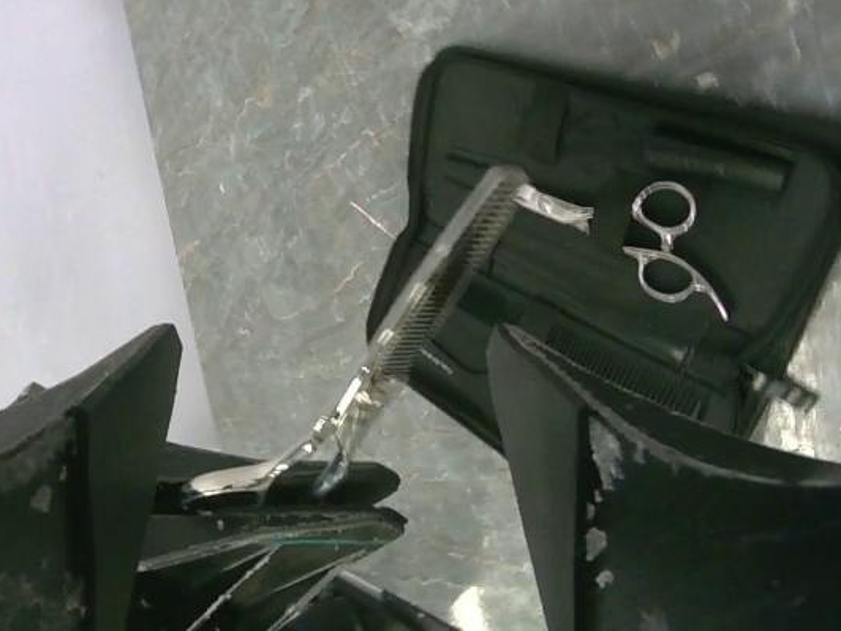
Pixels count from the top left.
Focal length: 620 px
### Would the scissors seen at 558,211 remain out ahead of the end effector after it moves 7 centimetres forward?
Yes

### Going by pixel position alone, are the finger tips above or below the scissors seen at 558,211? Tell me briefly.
The finger tips appear below the scissors seen at 558,211 in the photo.

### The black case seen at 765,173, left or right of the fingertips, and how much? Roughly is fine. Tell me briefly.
Estimate: 17 centimetres right.

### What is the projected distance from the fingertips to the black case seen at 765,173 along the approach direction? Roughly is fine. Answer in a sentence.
That'd be 10 centimetres.

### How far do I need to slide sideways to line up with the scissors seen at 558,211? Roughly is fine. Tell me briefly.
Best guess: 11 centimetres right.

